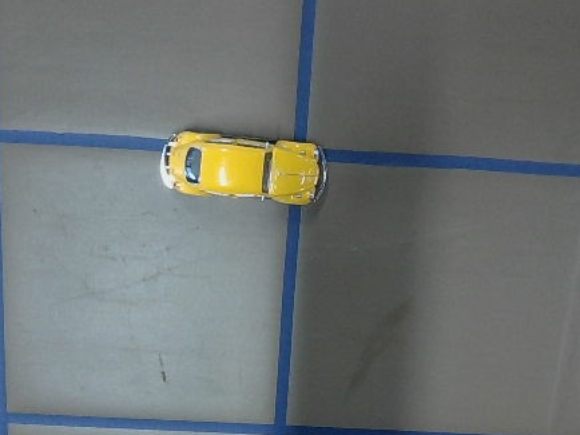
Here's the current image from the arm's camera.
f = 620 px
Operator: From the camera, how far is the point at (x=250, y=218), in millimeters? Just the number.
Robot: 502
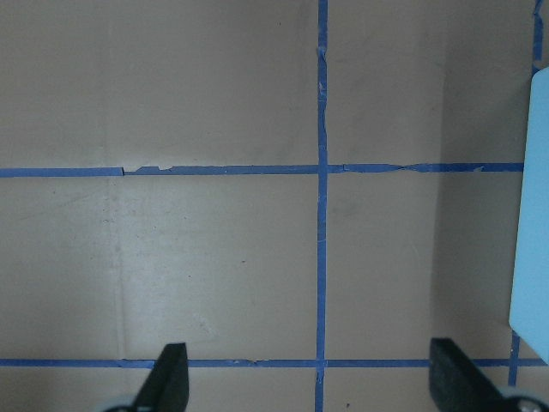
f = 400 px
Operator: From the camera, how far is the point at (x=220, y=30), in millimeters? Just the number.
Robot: 439
